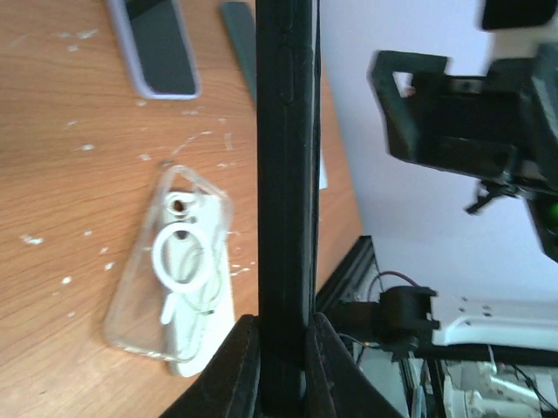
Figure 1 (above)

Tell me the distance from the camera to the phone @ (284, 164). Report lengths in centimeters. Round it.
Approximately 7 cm

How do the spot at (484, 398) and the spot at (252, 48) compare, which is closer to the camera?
The spot at (252, 48)

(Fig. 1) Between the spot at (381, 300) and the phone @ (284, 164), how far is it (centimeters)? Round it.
Approximately 48 cm

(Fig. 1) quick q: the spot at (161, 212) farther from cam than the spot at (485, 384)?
No

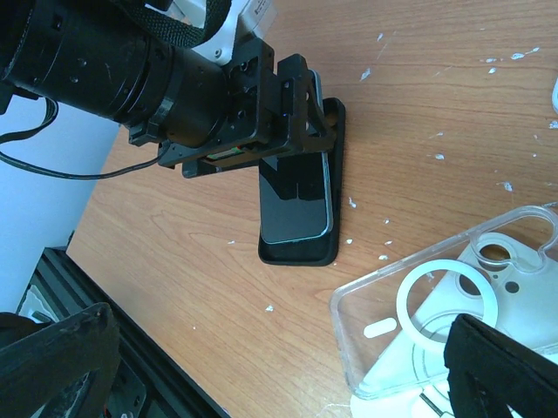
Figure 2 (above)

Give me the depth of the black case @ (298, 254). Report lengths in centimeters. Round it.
Approximately 29 cm

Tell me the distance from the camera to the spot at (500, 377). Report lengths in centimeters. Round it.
Approximately 7 cm

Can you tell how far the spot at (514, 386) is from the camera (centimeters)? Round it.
Approximately 7 cm

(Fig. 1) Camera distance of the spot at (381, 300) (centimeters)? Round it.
Approximately 51 cm

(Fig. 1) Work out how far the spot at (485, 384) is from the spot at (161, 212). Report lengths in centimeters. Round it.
Approximately 144 cm

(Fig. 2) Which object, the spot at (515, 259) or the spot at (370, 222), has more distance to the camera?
The spot at (370, 222)

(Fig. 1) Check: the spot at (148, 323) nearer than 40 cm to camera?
Yes

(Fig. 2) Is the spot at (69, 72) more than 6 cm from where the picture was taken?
Yes

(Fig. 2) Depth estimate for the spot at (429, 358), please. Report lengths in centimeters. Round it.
Approximately 20 cm

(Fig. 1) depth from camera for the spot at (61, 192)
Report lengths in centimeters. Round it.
Approximately 22 cm

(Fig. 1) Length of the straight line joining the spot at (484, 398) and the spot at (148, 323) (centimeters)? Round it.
Approximately 145 cm

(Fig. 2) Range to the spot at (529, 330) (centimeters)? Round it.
Approximately 18 cm

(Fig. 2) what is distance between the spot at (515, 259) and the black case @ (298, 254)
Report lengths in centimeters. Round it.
Approximately 15 cm

